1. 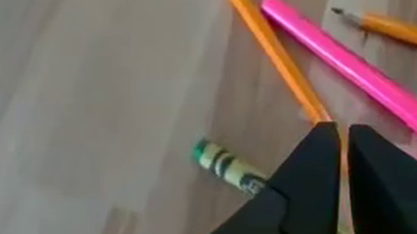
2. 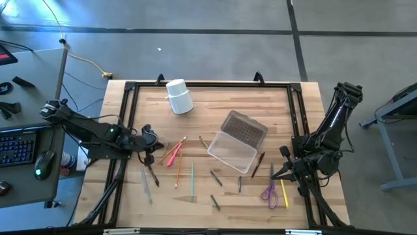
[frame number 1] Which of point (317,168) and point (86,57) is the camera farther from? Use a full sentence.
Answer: Between point (317,168) and point (86,57), the one lying at greater depth is point (86,57).
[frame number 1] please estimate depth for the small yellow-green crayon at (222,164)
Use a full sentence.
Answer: Along the camera's viewing axis, the small yellow-green crayon at (222,164) is 18cm out.
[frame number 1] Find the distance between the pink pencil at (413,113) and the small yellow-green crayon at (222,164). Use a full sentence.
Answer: The 3D distance between the pink pencil at (413,113) and the small yellow-green crayon at (222,164) comes to 7cm.
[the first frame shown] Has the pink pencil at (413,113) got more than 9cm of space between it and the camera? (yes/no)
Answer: yes
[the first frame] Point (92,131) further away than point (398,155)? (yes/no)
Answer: yes
